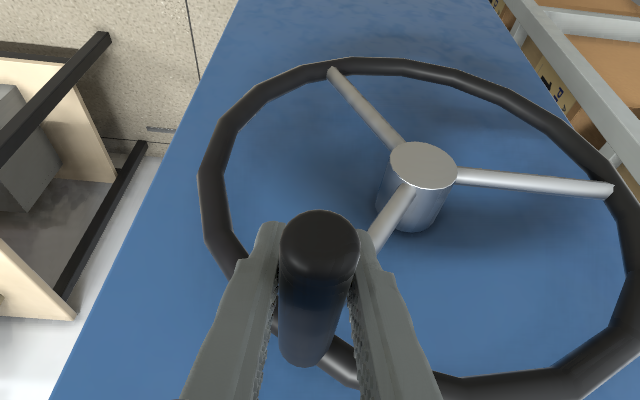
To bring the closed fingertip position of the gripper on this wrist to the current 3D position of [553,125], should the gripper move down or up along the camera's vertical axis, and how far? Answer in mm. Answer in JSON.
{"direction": "up", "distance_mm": 84}

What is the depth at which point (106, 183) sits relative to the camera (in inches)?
62.20

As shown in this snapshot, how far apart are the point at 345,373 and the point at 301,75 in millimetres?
253

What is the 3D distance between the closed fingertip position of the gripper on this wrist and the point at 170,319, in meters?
0.120

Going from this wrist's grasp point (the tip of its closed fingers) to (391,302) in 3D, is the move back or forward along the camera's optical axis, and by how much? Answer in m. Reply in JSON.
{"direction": "back", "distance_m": 0.056}

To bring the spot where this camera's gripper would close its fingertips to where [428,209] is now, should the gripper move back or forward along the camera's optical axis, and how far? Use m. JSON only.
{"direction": "forward", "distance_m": 0.096}

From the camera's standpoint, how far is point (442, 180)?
25.2 cm

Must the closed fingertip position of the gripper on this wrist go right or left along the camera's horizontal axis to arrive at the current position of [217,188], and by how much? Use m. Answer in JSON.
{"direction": "left", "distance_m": 0.062}

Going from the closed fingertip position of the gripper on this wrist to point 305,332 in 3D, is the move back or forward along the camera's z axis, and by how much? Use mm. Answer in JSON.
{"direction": "back", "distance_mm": 29}

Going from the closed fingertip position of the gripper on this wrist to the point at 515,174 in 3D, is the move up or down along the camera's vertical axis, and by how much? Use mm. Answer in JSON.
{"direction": "up", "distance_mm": 38}

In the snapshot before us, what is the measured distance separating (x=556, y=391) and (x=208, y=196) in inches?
8.15

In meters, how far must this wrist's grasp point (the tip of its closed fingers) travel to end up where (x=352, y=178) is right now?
0.160

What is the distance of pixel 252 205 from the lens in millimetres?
289

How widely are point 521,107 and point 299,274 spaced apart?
310mm

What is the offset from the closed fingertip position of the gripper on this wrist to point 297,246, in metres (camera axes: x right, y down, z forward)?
(-0.004, -0.005, -0.059)

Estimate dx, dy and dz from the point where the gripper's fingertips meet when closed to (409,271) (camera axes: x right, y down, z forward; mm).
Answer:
(67, 33, 96)

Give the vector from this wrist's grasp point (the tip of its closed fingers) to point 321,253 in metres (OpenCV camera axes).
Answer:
(0.003, -0.003, -0.060)

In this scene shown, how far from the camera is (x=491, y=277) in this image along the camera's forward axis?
0.873 ft

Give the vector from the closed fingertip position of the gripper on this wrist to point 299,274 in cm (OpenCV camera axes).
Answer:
(-0.4, 0.3, -6.0)

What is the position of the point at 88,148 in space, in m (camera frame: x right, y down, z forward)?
(-0.870, -0.194, 1.363)
